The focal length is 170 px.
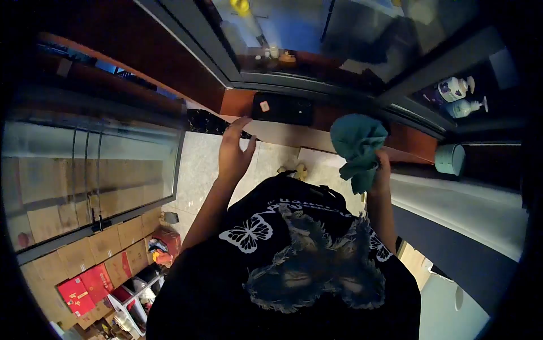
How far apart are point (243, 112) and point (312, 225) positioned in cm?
35.9

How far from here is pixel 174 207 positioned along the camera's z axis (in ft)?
5.109

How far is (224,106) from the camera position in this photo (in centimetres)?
46.5

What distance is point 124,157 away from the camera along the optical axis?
4.446ft

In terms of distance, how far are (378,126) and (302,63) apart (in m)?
0.287

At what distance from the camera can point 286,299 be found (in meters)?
0.139

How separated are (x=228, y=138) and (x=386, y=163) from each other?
0.344m

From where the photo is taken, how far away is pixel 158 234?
1.406 metres

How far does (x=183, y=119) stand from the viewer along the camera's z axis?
1457 millimetres

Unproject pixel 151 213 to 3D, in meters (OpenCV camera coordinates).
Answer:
(-1.141, 0.434, 1.382)

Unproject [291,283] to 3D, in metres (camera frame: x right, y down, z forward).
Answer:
(0.024, 0.122, 0.154)

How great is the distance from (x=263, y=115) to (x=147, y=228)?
162.1cm

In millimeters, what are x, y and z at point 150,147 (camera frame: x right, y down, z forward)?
(-1197, -218, 1454)

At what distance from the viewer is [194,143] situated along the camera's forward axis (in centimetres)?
153.9

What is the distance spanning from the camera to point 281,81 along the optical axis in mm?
394

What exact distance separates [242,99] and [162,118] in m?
1.330

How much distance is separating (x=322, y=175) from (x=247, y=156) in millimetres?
1141

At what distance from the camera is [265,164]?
1.452 meters
